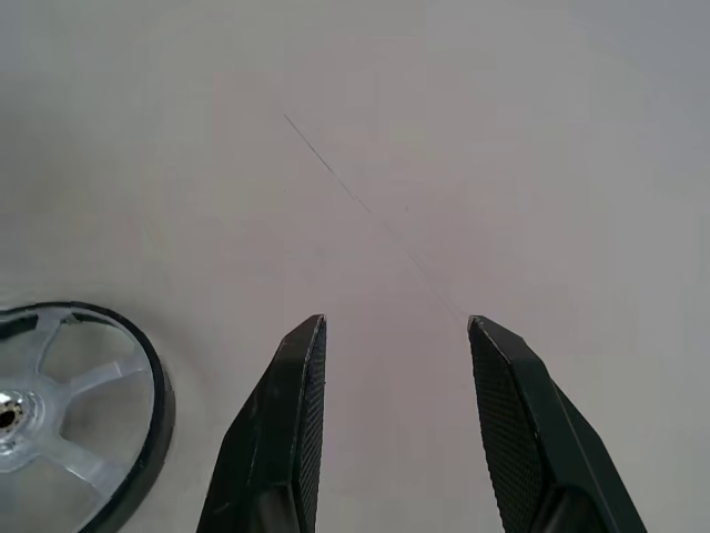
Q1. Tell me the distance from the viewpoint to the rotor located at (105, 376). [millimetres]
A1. 153

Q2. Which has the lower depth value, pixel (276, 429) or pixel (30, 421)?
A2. pixel (276, 429)

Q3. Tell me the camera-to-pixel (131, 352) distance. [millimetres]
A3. 164

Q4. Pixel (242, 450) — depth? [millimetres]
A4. 64

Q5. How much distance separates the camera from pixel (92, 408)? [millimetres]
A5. 152

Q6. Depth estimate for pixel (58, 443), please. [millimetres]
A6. 142

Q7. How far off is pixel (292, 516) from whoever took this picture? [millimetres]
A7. 64

